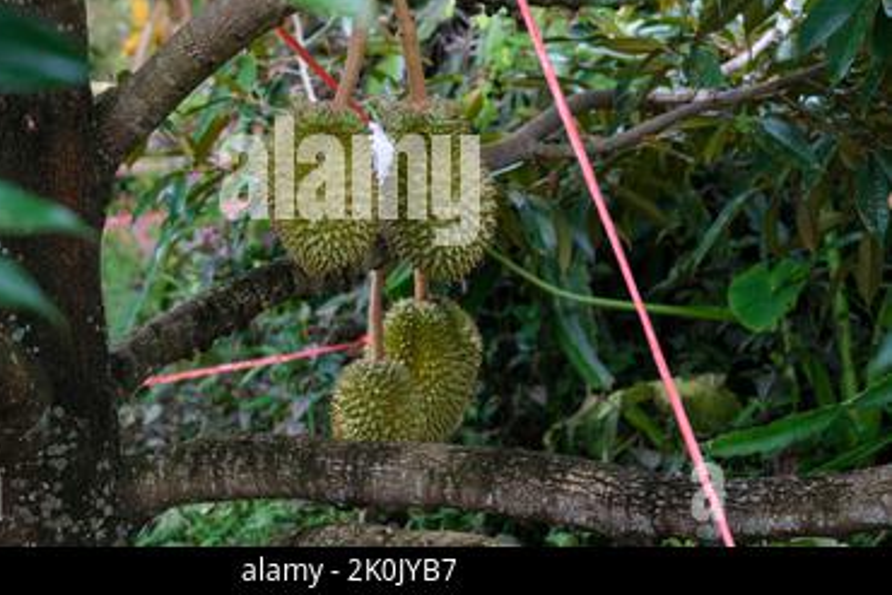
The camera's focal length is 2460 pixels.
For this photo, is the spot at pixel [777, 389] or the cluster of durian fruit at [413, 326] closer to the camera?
The cluster of durian fruit at [413, 326] is nearer the lens.
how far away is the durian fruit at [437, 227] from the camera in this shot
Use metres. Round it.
That's 3.0 m.
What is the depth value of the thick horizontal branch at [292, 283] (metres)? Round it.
The thick horizontal branch at [292, 283] sits about 3.3 m away.
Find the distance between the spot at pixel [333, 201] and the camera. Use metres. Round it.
Maybe 3.0 m.
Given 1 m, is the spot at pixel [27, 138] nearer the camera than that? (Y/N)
N
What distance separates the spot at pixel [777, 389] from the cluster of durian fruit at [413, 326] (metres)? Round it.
Close to 1.2 m.
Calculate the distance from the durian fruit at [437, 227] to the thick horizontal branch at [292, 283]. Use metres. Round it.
Looks like 0.3 m.
